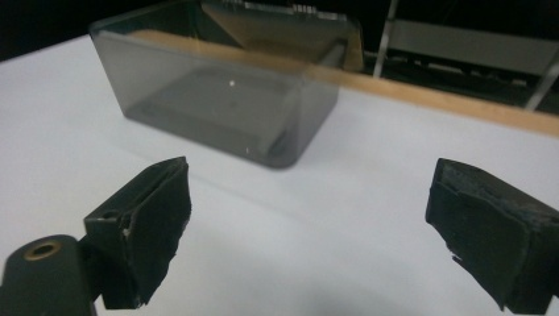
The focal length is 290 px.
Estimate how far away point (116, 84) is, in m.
0.307
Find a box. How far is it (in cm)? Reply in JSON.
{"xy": [214, 62], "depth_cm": 22.7}
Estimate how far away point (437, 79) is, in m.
1.867
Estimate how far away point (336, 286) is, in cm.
18.9
